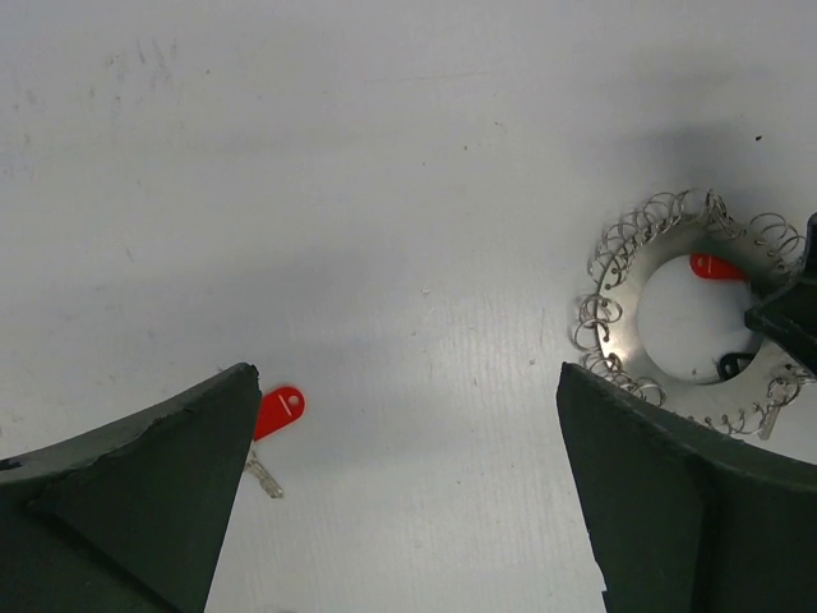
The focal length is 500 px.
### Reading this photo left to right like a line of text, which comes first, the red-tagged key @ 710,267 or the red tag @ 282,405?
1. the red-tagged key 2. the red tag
2

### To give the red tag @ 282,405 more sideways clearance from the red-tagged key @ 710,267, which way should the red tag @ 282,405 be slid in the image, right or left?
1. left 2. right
1

